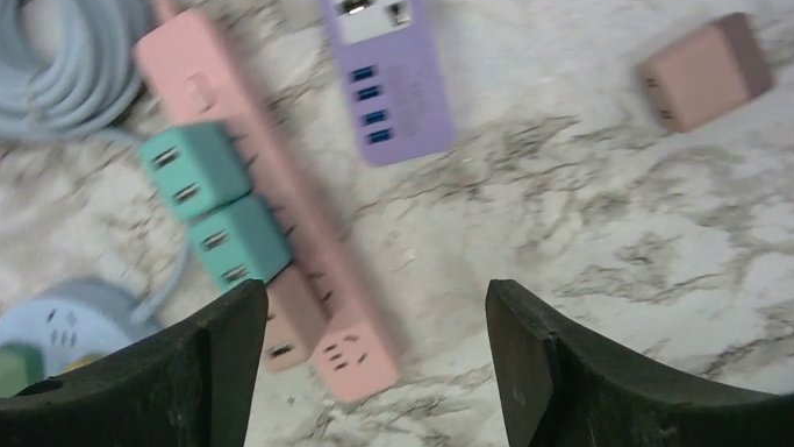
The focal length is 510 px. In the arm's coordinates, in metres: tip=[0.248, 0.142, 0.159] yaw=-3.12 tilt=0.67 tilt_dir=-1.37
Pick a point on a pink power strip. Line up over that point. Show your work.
Pink power strip: at (183, 55)
Spot straight below the gripper: (423, 204)
Gap right in the picture: about -0.120 m
Gap up in the picture: about 0.082 m
Picture right, in the arm's axes = (cos(yaw), sin(yaw)) = (cos(-3.12), sin(-3.12)) = (-1.000, -0.022)
Picture up, in the arm's axes = (-sin(yaw), cos(yaw)) = (0.022, -1.000)
Move = gap right * picture right + gap up * picture up = -0.120 * (-1.000, -0.022) + 0.082 * (0.022, -1.000) = (0.122, -0.079) m
New position = tip + move = (0.248, 0.142) + (0.122, -0.079) = (0.370, 0.063) m
Distance to move = sqrt(0.122^2 + (-0.079)^2) = 0.145 m
Lined up before moving (within 0.02 m)? 0.145 >= 0.02, so no
